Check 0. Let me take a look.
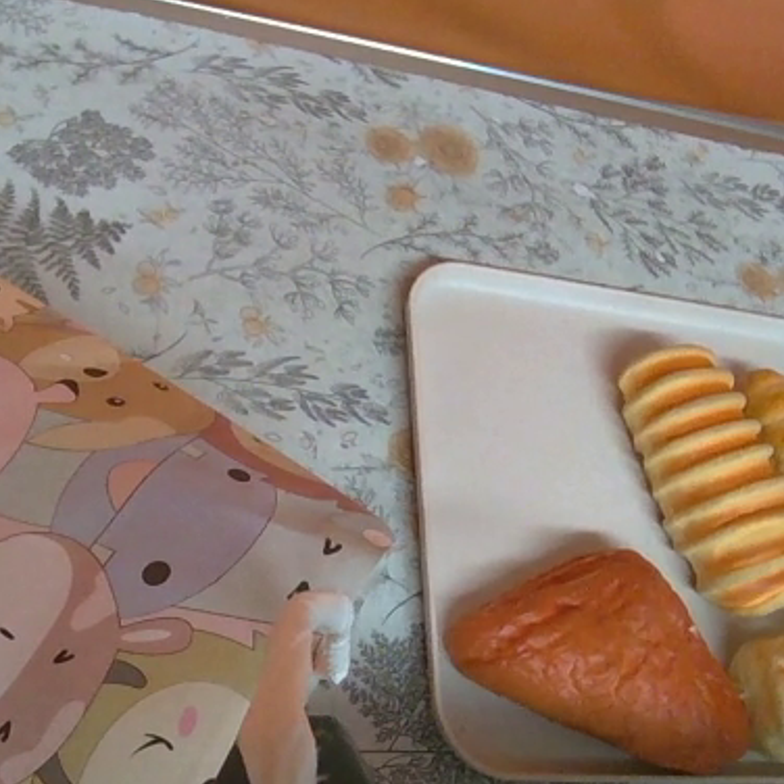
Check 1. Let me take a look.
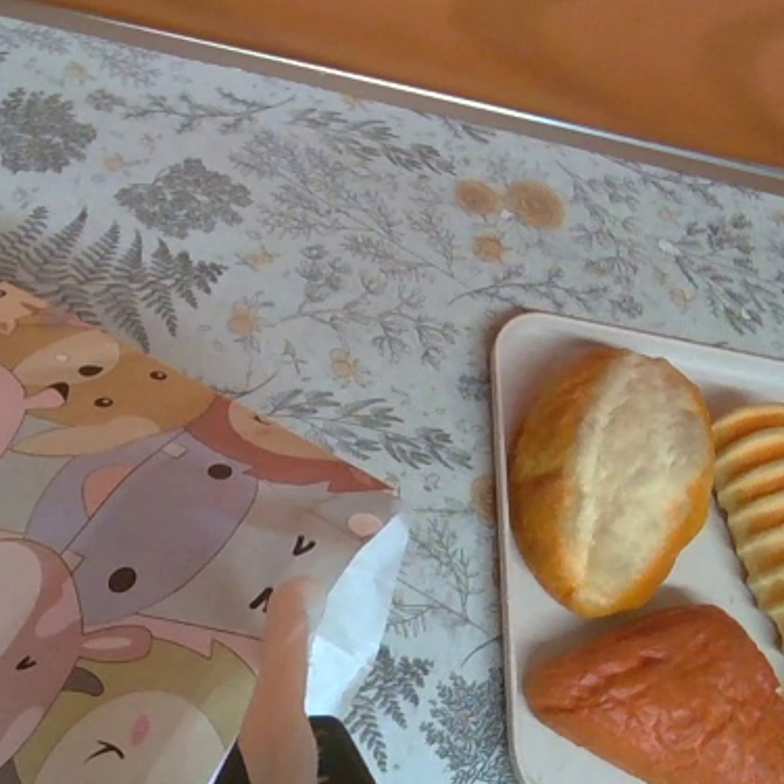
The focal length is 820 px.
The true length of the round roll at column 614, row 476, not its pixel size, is 13 cm.
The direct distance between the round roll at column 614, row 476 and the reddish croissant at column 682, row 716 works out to 11 cm.
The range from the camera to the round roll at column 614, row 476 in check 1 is 37 cm.
